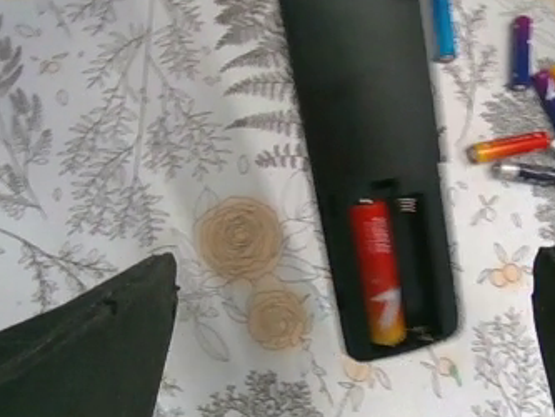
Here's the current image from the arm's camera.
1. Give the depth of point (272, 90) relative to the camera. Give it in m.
Maybe 0.331 m.
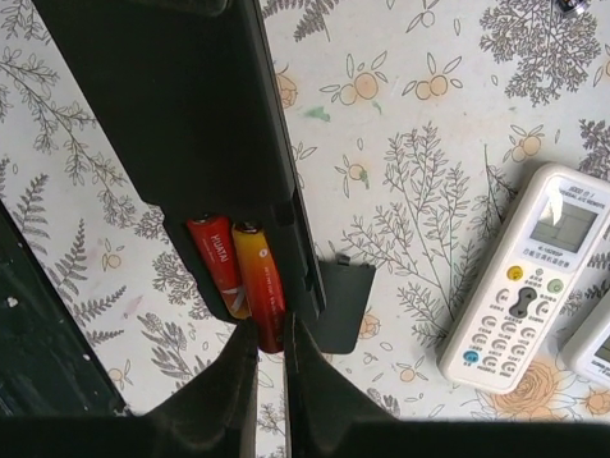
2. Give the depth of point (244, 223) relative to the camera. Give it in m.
Maybe 0.124 m.
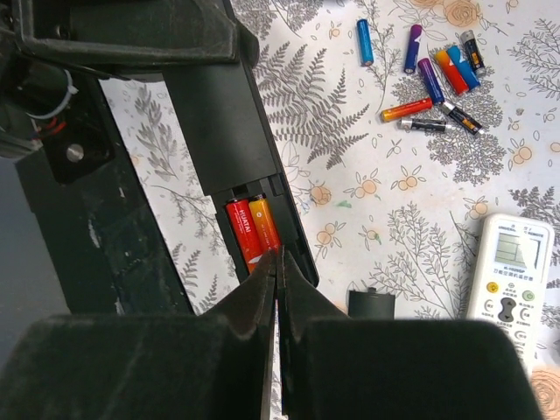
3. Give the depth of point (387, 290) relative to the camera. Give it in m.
Maybe 0.295 m.
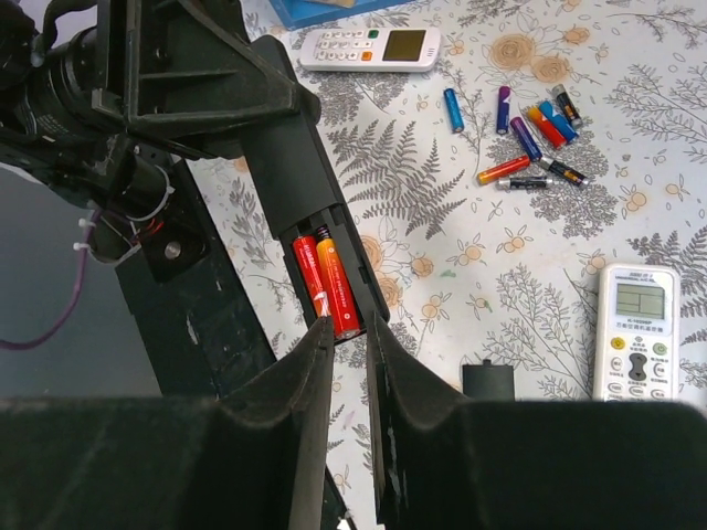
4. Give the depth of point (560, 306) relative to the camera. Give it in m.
Maybe 0.333 m.
